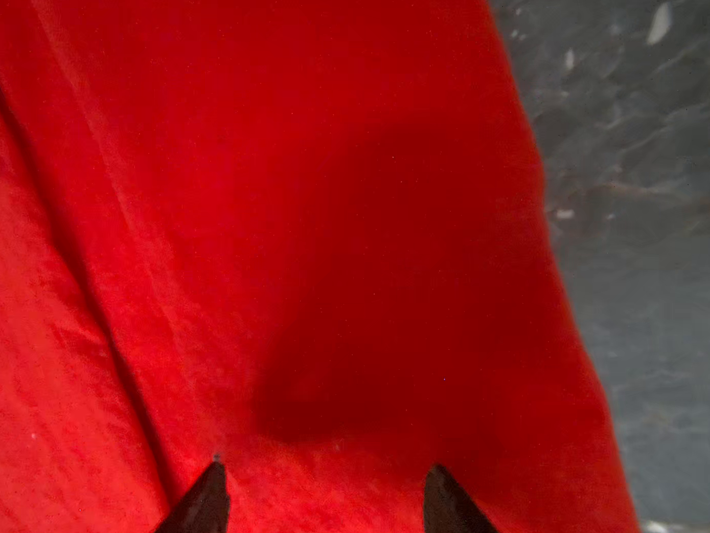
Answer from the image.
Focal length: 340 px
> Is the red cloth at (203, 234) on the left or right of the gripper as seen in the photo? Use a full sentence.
The red cloth at (203, 234) is positioned to the gripper's left.
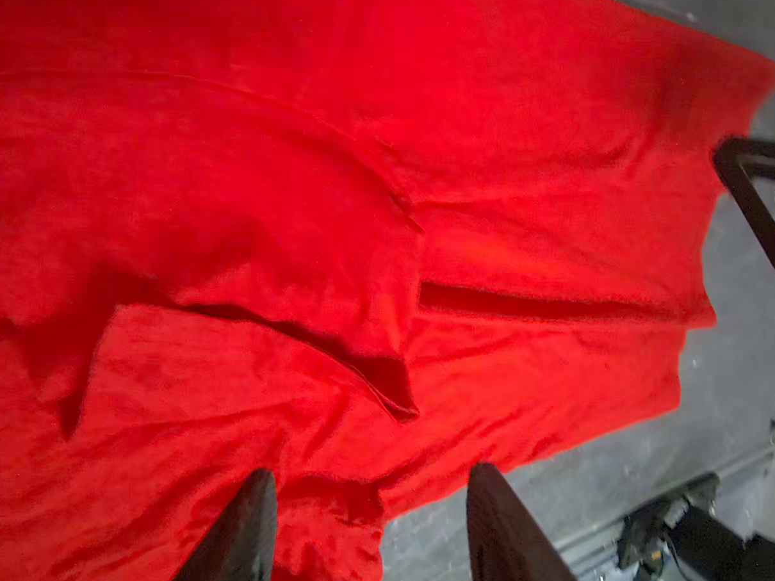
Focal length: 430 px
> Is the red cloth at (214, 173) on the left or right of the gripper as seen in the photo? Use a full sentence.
The red cloth at (214, 173) is positioned to the gripper's left.
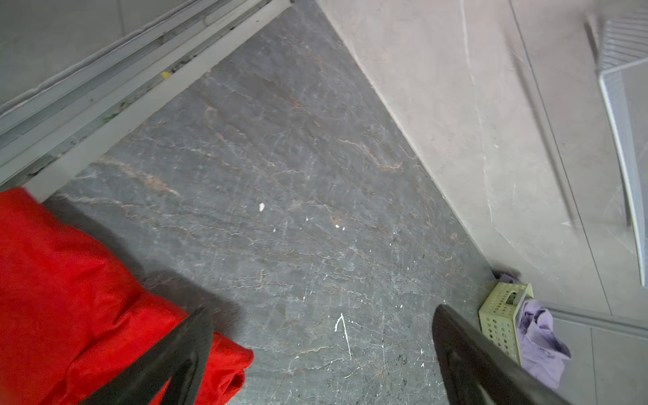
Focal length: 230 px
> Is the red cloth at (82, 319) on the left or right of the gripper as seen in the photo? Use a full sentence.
The red cloth at (82, 319) is positioned to the gripper's left.
